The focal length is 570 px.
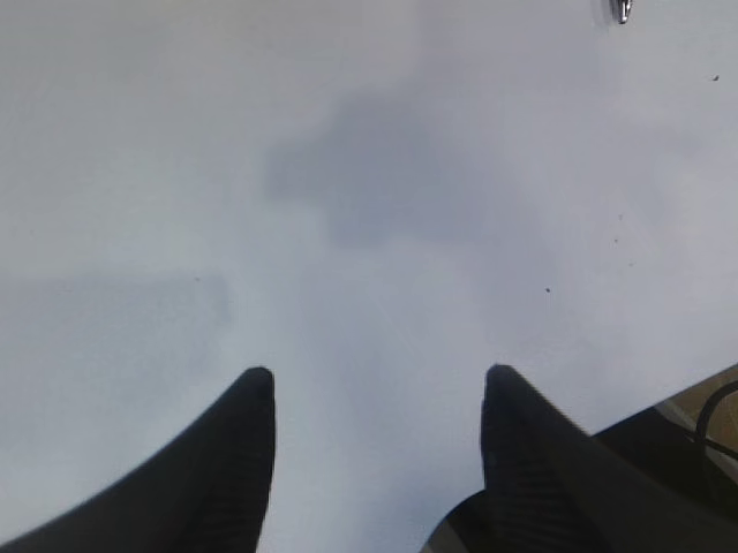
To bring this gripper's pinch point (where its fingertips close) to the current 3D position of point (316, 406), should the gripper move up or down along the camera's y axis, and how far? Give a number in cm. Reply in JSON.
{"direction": "down", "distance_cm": 3.3}

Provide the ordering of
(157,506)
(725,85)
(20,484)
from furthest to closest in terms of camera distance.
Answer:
(725,85), (20,484), (157,506)

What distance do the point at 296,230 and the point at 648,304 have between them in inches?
6.57

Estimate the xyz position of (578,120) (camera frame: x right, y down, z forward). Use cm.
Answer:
(9.7, -6.4, 26.5)

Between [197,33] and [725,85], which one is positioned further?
[725,85]

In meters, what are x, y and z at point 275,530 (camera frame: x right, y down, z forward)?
(-0.040, 0.116, 0.244)

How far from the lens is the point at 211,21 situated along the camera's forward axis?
246mm

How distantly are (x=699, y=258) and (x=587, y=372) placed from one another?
77mm

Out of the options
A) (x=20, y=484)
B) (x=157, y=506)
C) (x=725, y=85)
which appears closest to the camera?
(x=157, y=506)

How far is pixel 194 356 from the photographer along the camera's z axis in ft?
0.792

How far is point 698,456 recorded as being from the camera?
0.903 ft

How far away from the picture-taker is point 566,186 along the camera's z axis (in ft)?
0.865

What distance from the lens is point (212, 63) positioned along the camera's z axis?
9.67 inches

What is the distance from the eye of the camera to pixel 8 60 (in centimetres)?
23.6

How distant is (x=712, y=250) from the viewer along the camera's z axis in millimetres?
272

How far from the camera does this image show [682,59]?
0.272 metres

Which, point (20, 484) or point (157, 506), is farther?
point (20, 484)

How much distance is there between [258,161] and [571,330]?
0.161m

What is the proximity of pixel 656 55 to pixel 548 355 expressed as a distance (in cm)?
15.1

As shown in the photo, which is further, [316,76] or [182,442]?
[316,76]

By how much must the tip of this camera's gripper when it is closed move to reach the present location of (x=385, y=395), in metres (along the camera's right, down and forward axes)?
(0.005, 0.029, 0.131)

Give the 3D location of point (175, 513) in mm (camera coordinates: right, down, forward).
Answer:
(-23, 31, 69)

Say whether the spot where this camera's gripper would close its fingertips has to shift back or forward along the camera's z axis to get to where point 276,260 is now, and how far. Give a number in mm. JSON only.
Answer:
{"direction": "forward", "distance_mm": 126}

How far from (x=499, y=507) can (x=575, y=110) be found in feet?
0.682

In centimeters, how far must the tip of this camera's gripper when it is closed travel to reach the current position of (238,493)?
3.7

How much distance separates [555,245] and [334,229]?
10.2 cm

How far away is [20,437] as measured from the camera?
0.232m
